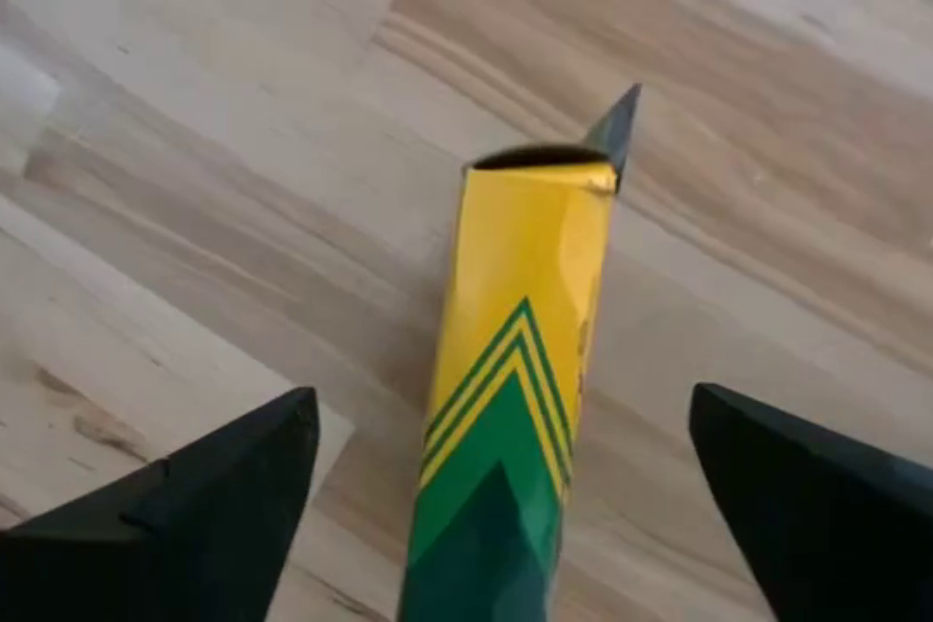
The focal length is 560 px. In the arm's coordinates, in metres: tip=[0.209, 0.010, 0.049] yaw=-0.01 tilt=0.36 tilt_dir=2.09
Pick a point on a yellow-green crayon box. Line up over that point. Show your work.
Yellow-green crayon box: pixel (520, 346)
Spot straight below the gripper: (513, 408)
Error right in the image ≈ 0.003 m
Error up in the image ≈ 0.014 m
Image right, in the arm's axes = (cos(yaw), sin(yaw)) = (cos(-0.01), sin(-0.01)) = (1.000, -0.010)
Image up, in the arm's axes = (-sin(yaw), cos(yaw)) = (0.010, 1.000)
Move = error right × image right + error up × image up = 0.003 × (1.000, -0.010) + 0.014 × (0.010, 1.000) = (0.003, 0.014) m
Goal = tip + move = (0.209, 0.010) + (0.003, 0.014) = (0.212, 0.024) m
Distance to move = √(0.003² + 0.014²) = 0.014 m
Lined up before the move (within 0.02 m)? 0.014 < 0.02, so yes
